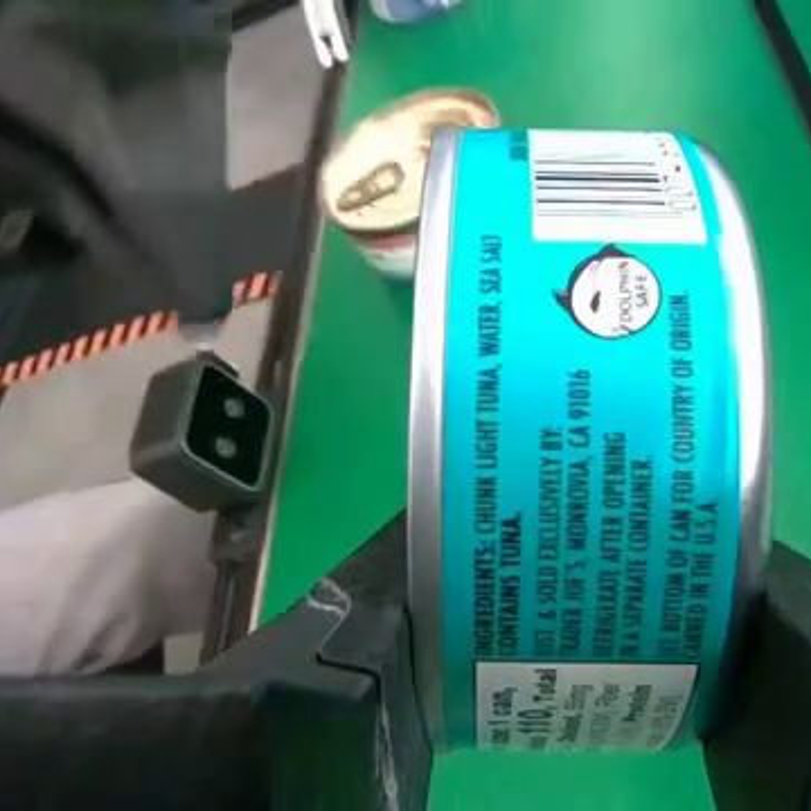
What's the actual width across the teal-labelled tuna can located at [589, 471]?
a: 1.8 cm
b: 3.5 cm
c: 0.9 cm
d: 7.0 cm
b
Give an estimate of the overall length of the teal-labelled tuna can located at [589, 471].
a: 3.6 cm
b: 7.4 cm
b
